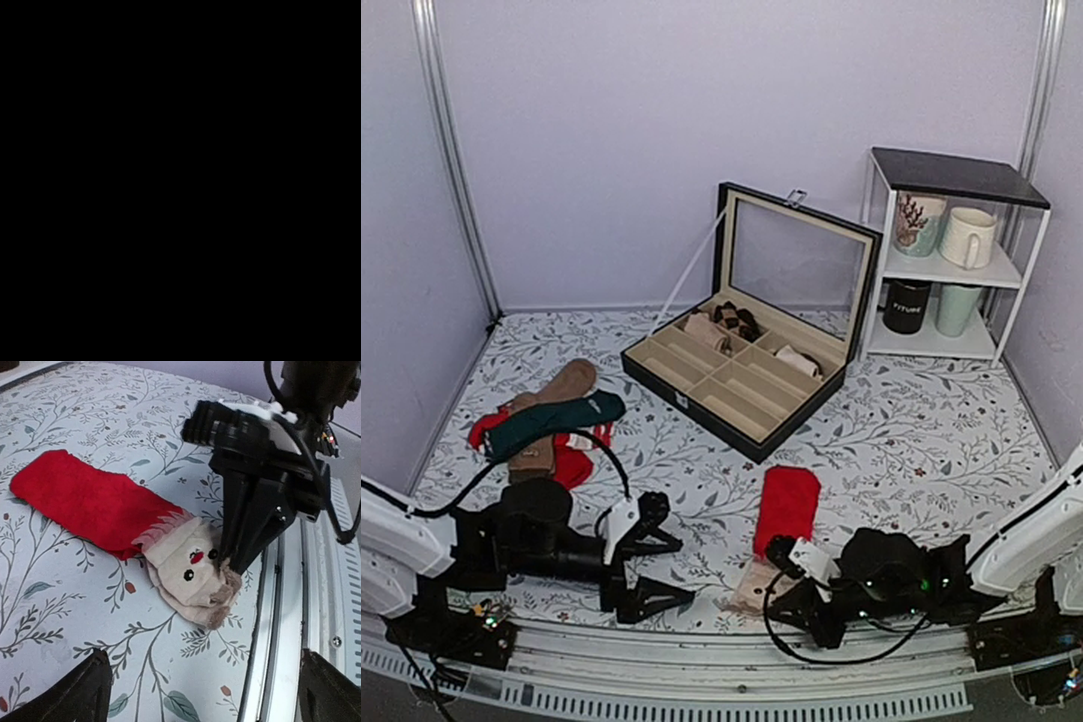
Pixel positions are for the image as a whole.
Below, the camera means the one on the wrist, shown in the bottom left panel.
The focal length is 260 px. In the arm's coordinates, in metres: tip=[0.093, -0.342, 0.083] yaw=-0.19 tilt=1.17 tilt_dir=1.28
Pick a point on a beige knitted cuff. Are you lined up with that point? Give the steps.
Beige knitted cuff: at (189, 567)
Going straight down, the gripper lands at: (177, 688)
Error right in the picture ≈ 0.003 m
Error up in the picture ≈ 0.090 m
Picture right, in the arm's axes = (cos(yaw), sin(yaw)) = (cos(-0.19), sin(-0.19)) = (0.982, -0.189)
Picture up, in the arm's axes = (-sin(yaw), cos(yaw)) = (0.189, 0.982)
Move = error right × picture right + error up × picture up = 0.003 × (0.982, -0.189) + 0.090 × (0.189, 0.982) = (0.020, 0.088) m
Goal = tip + move = (0.093, -0.342) + (0.020, 0.088) = (0.113, -0.254) m
Length of the move = √(0.020² + 0.088²) = 0.090 m
Lined up (within 0.02 m)? 0.090 ≥ 0.02, so no
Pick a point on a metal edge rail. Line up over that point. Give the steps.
Metal edge rail: at (285, 610)
Going straight down, the gripper lands at: (177, 688)
Error right in the picture ≈ 0.089 m
Error up in the picture ≈ 0.067 m
Picture right, in the arm's axes = (cos(yaw), sin(yaw)) = (cos(-0.19), sin(-0.19)) = (0.982, -0.189)
Picture up, in the arm's axes = (-sin(yaw), cos(yaw)) = (0.189, 0.982)
Move = error right × picture right + error up × picture up = 0.089 × (0.982, -0.189) + 0.067 × (0.189, 0.982) = (0.100, 0.049) m
Goal = tip + move = (0.093, -0.342) + (0.100, 0.049) = (0.193, -0.293) m
Length of the move = √(0.100² + 0.049²) = 0.111 m
Lined up to begin with (within 0.02 m)? 0.111 ≥ 0.02, so no
